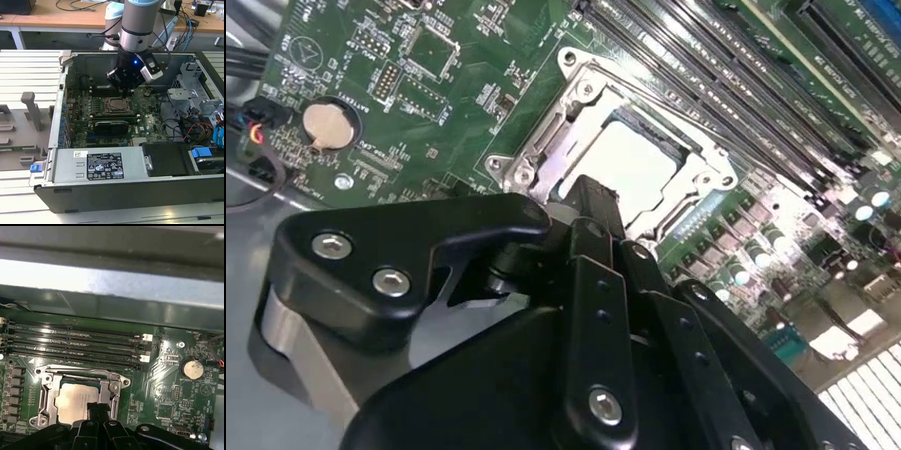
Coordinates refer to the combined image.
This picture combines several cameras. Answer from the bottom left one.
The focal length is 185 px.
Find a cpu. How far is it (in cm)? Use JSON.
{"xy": [71, 401], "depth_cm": 19.4}
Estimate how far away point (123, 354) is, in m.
0.20
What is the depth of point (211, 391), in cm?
19.5
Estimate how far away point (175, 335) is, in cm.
19.6
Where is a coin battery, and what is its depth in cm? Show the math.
Position in the image: (193, 367)
Opposite edges: (184, 374), (203, 365)
Span in pixels = sqrt((203 - 184)^2 + (374 - 365)^2) = 21 px
Real span ≈ 2.1 cm
Distance = focal length * real span / span in pixels = 185 * 2.1 / 21 = 18.5 cm
